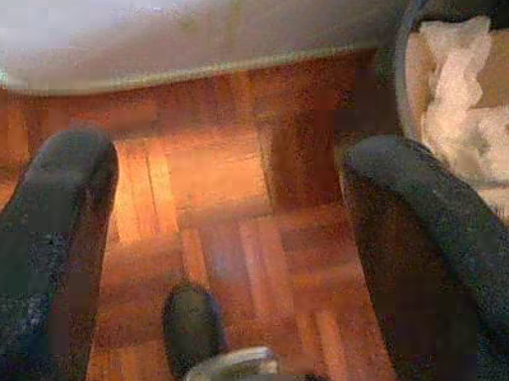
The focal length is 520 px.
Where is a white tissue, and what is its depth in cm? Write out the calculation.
Position in the image: (470, 139)
Edge pixels: (428, 22), (505, 185)
Size in the image = sqrt((505 - 428)^2 + (185 - 22)^2) = 180 px
True size ≈ 18.0 cm
Distance = focal length * true size / size in the image = 520 * 18.0 / 180 = 52.0 cm
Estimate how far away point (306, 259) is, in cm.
65.1
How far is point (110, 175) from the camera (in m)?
0.095
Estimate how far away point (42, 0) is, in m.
0.418
